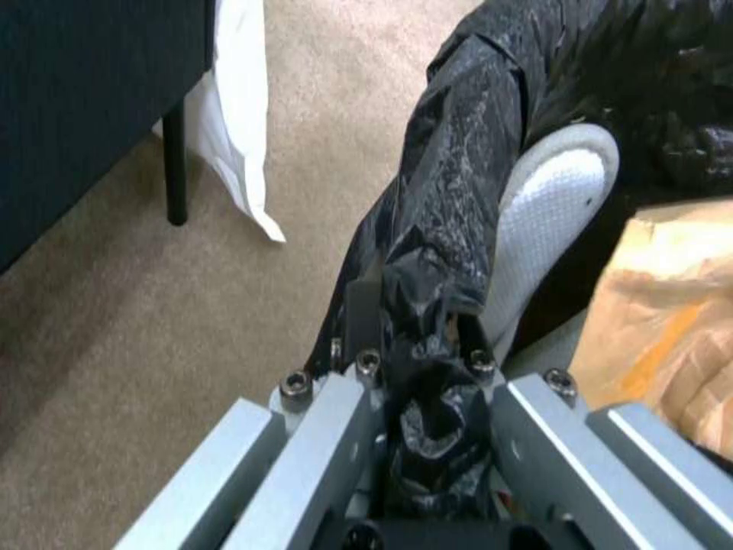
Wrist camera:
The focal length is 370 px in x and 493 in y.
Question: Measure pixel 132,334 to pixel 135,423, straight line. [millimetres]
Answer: approx 81 mm

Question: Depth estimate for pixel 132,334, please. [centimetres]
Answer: Maybe 44.4 cm.

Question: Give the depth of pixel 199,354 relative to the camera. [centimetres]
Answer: 46.5 cm, roughly.

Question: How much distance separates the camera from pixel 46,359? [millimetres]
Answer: Around 401 mm.

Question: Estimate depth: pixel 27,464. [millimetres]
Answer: 362 mm, roughly.

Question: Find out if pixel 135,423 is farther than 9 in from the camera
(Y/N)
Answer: Y

